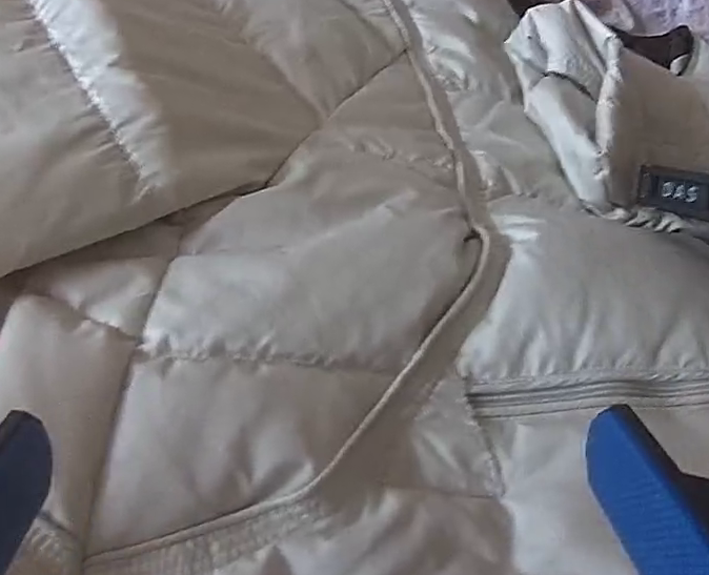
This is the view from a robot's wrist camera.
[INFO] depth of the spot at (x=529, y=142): 12.3in
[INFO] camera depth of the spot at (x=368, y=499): 6.7in
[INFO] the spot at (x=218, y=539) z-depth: 6.0in
